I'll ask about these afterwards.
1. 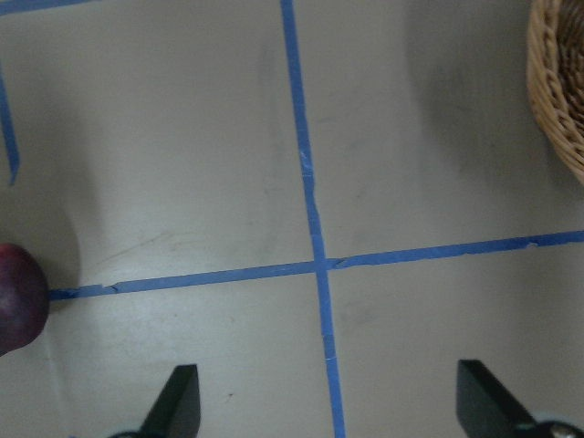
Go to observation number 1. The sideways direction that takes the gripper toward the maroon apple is left.
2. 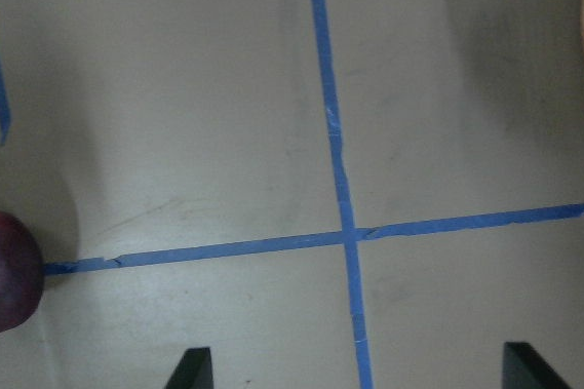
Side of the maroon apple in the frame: left.
